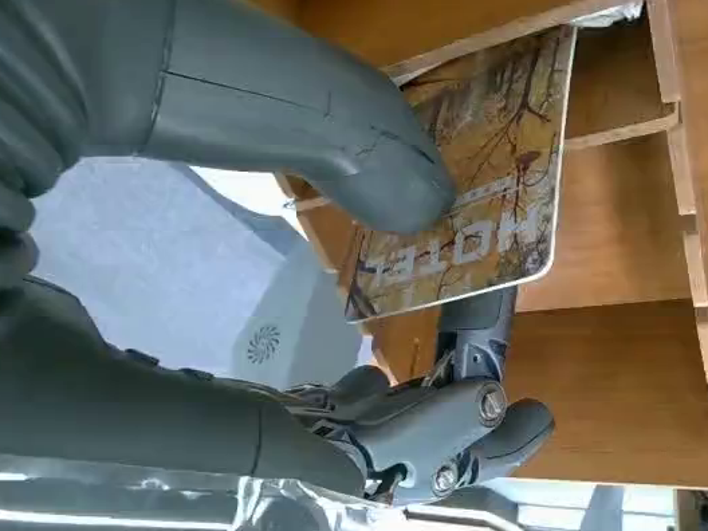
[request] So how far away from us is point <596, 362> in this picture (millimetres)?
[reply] around 202 mm
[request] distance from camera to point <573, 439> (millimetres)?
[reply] around 193 mm
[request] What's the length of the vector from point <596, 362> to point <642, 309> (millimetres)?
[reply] around 27 mm
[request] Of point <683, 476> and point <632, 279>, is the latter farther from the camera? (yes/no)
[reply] yes
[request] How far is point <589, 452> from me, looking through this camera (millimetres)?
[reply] around 187 mm
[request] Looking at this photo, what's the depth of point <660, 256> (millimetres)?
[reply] around 187 mm
